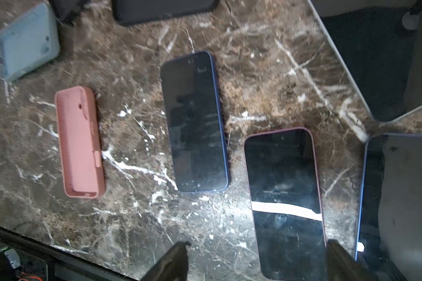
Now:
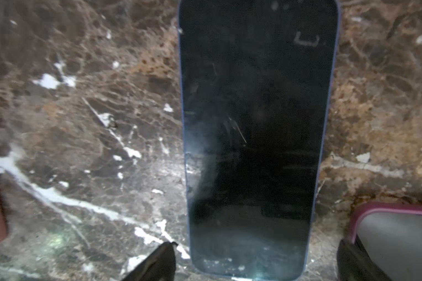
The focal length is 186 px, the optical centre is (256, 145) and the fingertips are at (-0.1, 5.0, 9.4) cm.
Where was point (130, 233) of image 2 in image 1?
[152, 179]
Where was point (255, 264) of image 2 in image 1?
[204, 181]
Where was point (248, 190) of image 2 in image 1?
[193, 139]
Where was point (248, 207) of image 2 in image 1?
[196, 149]
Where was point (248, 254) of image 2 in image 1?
[200, 176]
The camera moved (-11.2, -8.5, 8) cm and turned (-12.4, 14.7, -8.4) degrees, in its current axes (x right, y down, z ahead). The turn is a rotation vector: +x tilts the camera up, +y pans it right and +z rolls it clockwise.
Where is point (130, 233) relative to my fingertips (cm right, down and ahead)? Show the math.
In image 1: (152, 179)
Lens distortion: small
Corrected for the turn = (152, 179) rotated by (12.4, -14.7, 8.4) degrees = (77, 118)
Disparity in y = 118 - 233 = -115 px
Pixels from centre = 118 - 145 = -27 px
Depth = (focal length × move down - pixels from centre × move ahead) / disparity = (186 × (-8.5) - (-27) × 8) / (-115) = (-1581 - (-216)) / (-115) = -1365 / (-115) = 11.9 cm
Right of the camera ≈ -8.2 cm
Down from the camera ≈ 5.3 cm
Offset = (right, down, depth) - fingertips = (-8.2, 5.3, 11.9) - (-0.1, 5.0, 9.4) = (-8.1, 0.3, 2.5) cm
Would closing now pinch that exact spot? no
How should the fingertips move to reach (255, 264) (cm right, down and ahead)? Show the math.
In image 1: (204, 181)
Lens distortion: small
Corrected for the turn = (204, 181) rotated by (12.4, -14.7, 8.4) degrees = (146, 129)
Disparity in y = 129 - 264 = -135 px
Pixels from centre = 129 - 145 = -16 px
Depth = (focal length × move down - pixels from centre × move ahead) / disparity = (186 × (-8.5) - (-16) × 8) / (-135) = (-1581 - (-128)) / (-135) = -1453 / (-135) = 10.8 cm
Right of the camera ≈ -0.1 cm
Down from the camera ≈ 6.5 cm
Offset = (right, down, depth) - fingertips = (-0.1, 6.5, 10.8) - (-0.1, 5.0, 9.4) = (0.0, 1.5, 1.4) cm
Would closing now pinch that exact spot? no
